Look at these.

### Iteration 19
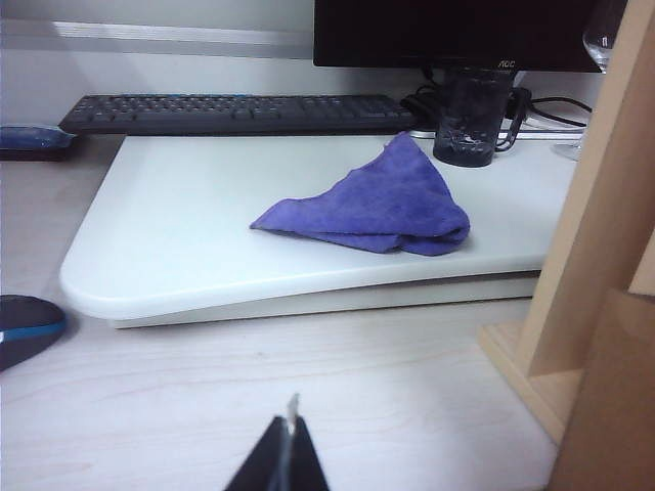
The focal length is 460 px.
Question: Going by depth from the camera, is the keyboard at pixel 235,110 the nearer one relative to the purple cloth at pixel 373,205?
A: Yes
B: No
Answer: B


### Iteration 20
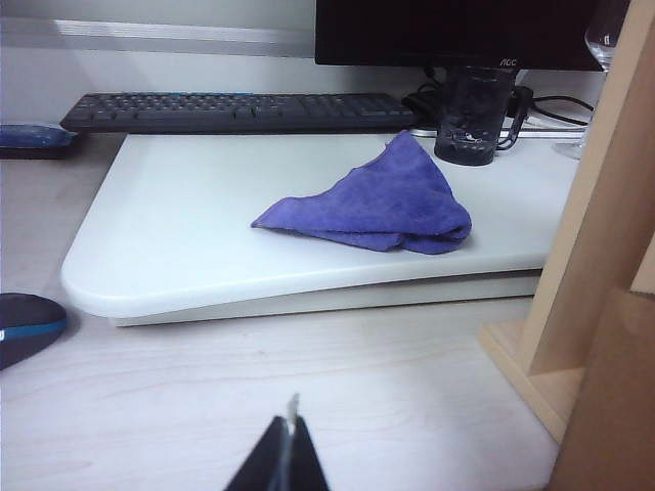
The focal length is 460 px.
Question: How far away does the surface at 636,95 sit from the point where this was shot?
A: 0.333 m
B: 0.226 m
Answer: B

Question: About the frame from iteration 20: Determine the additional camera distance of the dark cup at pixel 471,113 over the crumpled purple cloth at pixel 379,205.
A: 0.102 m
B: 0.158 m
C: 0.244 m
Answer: B

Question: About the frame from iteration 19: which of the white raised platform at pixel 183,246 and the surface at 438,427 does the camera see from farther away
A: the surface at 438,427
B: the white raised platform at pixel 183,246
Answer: B

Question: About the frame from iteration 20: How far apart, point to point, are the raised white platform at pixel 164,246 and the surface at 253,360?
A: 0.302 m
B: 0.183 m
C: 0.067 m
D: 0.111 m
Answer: D

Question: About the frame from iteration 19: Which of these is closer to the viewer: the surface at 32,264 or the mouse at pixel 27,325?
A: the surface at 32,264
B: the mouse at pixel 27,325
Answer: B

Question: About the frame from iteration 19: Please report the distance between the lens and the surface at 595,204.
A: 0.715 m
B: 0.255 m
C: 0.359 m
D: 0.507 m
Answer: B

